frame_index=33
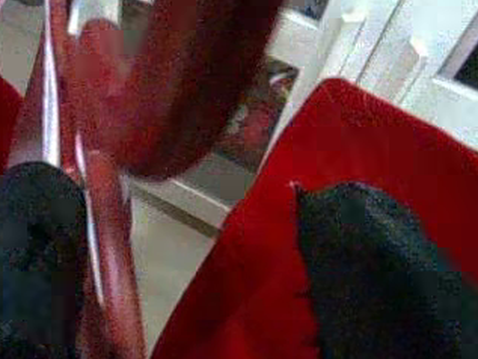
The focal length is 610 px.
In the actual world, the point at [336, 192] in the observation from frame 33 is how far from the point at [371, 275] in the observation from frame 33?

1.9 cm.

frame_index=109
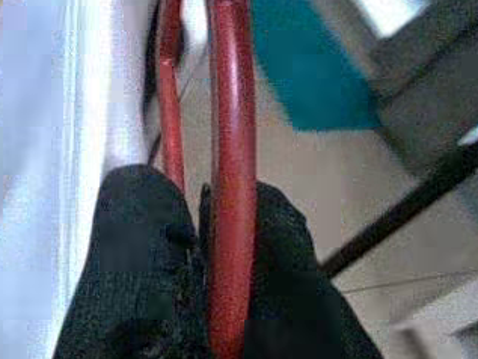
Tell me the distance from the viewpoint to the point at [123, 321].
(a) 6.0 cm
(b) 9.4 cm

a

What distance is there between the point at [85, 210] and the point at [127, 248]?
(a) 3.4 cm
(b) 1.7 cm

a

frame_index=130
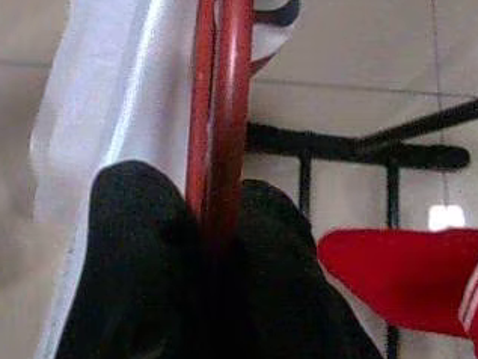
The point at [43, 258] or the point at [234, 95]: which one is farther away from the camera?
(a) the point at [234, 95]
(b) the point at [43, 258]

b

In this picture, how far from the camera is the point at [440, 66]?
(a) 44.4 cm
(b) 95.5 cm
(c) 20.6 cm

b

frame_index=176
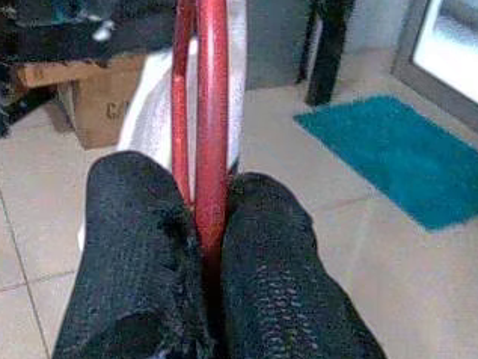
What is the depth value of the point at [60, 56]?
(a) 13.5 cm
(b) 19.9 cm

b

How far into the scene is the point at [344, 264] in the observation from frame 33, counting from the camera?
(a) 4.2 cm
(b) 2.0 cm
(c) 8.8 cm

c

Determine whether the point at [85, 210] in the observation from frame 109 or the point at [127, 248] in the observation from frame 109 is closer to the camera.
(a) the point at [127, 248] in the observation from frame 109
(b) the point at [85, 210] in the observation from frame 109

a

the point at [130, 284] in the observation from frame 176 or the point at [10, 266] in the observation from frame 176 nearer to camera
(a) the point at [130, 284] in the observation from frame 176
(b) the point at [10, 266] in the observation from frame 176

a

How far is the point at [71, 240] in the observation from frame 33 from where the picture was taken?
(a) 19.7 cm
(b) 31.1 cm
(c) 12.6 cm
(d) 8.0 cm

d

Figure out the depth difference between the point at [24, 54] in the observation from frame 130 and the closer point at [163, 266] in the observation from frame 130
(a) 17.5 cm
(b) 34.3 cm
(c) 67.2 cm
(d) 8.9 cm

c

